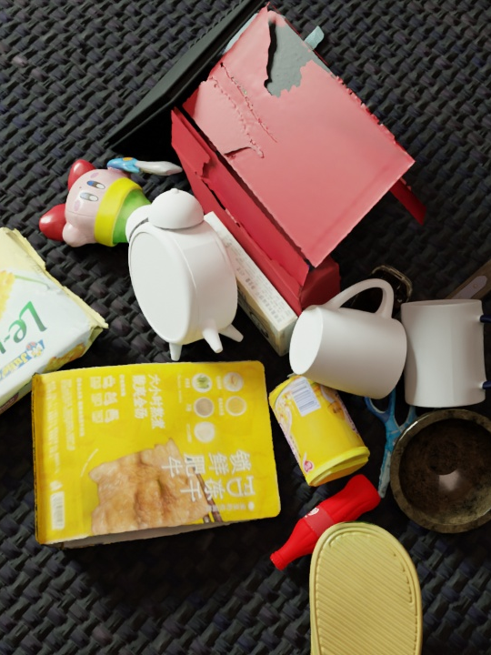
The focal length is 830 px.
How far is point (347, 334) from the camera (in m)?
0.759
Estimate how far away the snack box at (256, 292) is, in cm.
86.9
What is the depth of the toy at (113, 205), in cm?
90.5
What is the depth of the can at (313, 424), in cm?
82.7
